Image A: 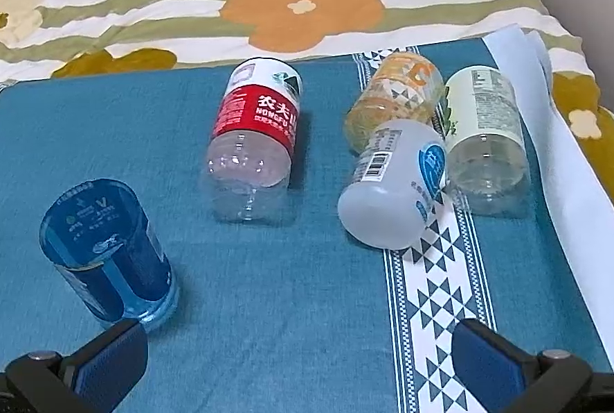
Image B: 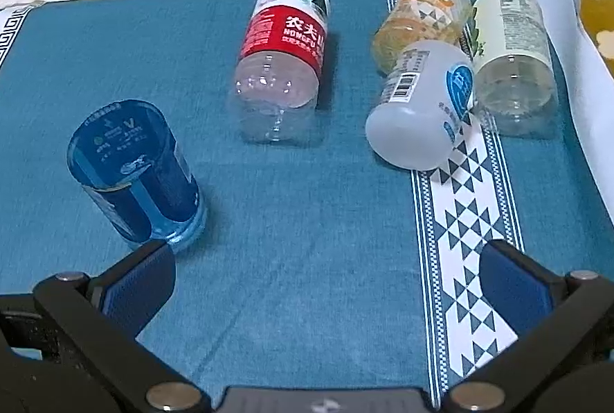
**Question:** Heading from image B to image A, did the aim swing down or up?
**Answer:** up

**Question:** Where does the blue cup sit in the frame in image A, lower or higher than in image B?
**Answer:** lower

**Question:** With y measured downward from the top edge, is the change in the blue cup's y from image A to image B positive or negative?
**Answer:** negative

